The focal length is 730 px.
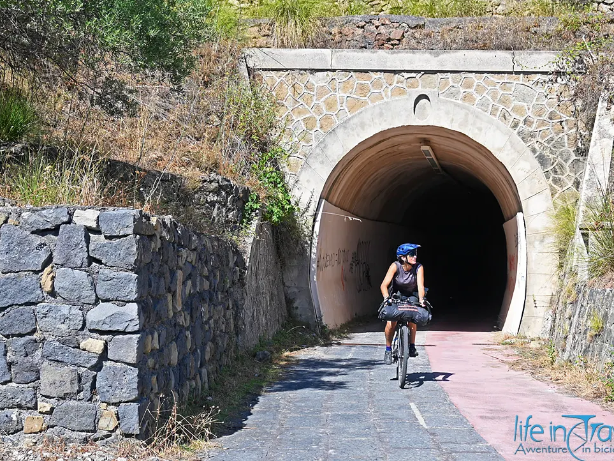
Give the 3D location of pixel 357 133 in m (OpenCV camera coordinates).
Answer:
(0.88, -1.70, 12.67)

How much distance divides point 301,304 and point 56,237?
7.83 metres

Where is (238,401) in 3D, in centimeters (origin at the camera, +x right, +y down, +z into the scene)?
(-67, 169, 716)

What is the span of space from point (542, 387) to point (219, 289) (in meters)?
3.82

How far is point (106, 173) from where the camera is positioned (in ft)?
27.8

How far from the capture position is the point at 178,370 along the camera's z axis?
617 cm

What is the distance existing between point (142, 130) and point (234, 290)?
3.33 metres

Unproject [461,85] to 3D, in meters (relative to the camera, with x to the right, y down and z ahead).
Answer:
(2.68, -2.52, 12.57)

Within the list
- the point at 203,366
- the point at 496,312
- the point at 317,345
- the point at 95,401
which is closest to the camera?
the point at 95,401

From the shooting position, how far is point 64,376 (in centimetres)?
505

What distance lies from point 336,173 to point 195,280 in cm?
649

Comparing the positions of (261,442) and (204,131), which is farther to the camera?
(204,131)

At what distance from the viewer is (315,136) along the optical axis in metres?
12.9

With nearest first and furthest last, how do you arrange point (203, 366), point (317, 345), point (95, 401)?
point (95, 401) < point (203, 366) < point (317, 345)

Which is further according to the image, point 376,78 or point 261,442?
point 376,78

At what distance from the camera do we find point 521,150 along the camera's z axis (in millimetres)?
12272

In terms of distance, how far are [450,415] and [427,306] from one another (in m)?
1.95

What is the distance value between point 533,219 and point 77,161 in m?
7.72

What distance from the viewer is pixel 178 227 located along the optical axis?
6.35m

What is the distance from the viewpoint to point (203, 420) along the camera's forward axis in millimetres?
5828

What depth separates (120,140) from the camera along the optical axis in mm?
10142

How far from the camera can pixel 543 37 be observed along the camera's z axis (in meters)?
12.7

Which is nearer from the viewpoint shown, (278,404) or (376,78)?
(278,404)
